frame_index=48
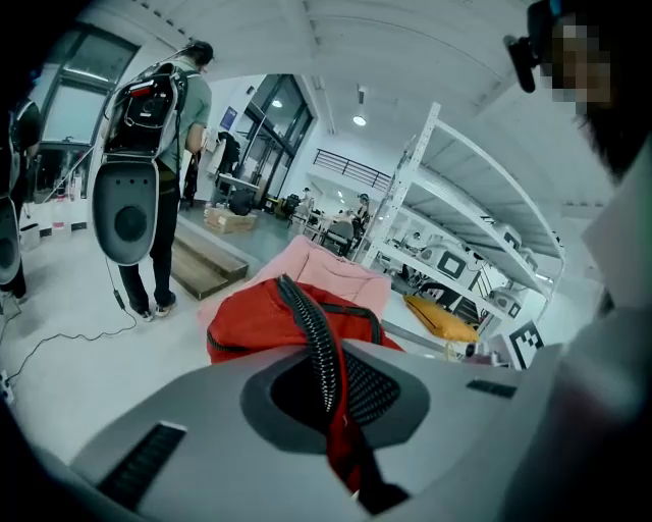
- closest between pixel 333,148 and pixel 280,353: Pixel 280,353.
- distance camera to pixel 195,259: 1.38m.
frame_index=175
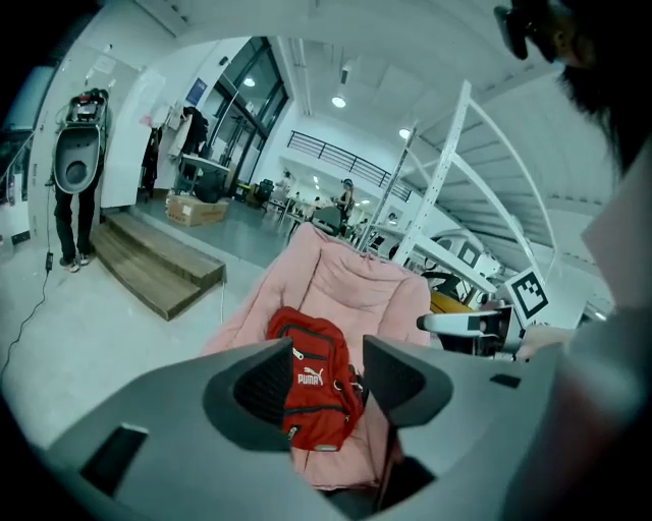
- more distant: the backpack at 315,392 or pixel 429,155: Pixel 429,155.
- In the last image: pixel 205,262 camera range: 1.12m.
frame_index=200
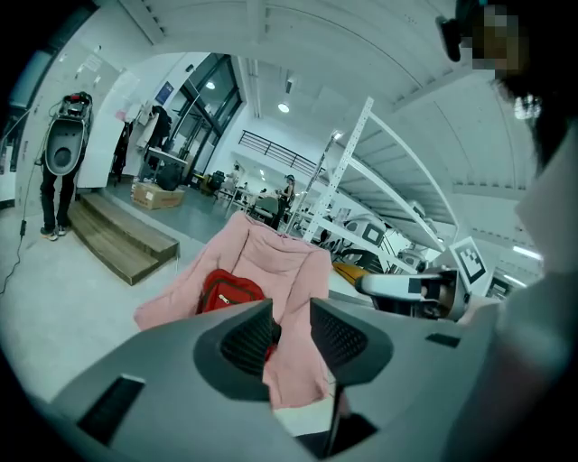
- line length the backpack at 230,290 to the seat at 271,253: 0.28m.
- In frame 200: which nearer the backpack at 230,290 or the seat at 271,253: The backpack.
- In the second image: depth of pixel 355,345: 0.55m.
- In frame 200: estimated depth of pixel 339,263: 1.27m.
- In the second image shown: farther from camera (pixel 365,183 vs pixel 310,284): Pixel 365,183.
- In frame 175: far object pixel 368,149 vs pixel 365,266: Pixel 368,149.
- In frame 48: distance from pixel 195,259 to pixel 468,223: 2.46m.
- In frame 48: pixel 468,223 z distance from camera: 0.81m.
